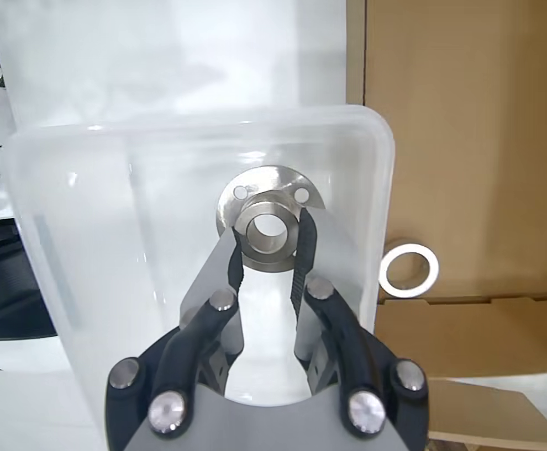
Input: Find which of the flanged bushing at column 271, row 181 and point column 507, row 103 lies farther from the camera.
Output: point column 507, row 103
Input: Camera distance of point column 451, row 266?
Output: 0.224 m
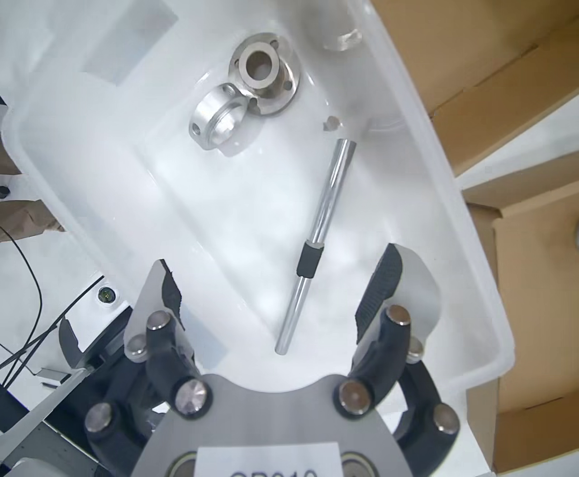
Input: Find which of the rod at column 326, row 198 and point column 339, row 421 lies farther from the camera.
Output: the rod at column 326, row 198
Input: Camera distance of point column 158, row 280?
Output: 0.096 m
